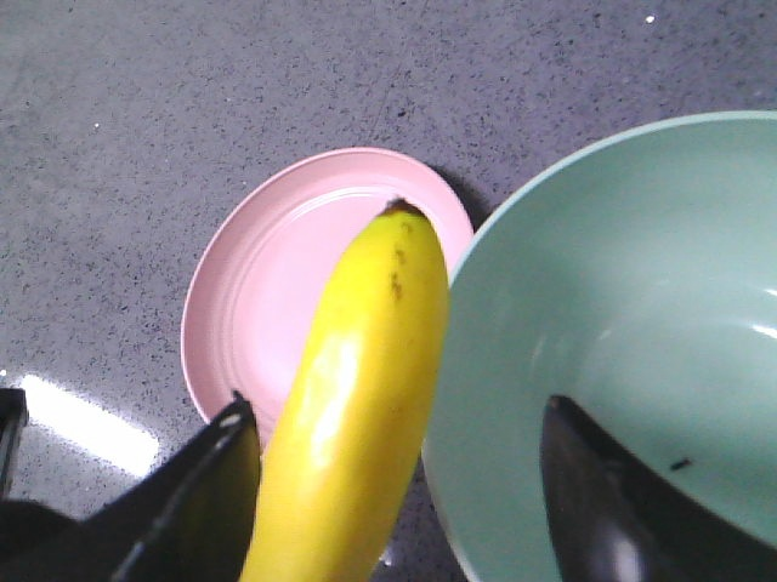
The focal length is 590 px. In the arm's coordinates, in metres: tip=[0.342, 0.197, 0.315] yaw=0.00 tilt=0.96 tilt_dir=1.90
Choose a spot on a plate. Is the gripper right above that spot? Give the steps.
Plate: at (262, 272)
Spot straight below the gripper: (578, 535)
Error right in the image ~ -0.171 m
Error up in the image ~ 0.173 m
Image right, in the arm's axes = (cos(yaw), sin(yaw)) = (cos(0.00), sin(0.00)) = (1.000, 0.000)
Image up, in the arm's axes = (-sin(yaw), cos(yaw)) = (0.000, 1.000)
Move = error right * image right + error up * image up = -0.171 * (1.000, 0.000) + 0.173 * (0.000, 1.000) = (-0.171, 0.173) m
Goal = tip + move = (0.342, 0.197) + (-0.171, 0.173) = (0.171, 0.370) m
Distance to move = sqrt((-0.171)**2 + 0.173**2) = 0.243 m
Lined up (within 0.02 m)? 0.243 >= 0.02, so no
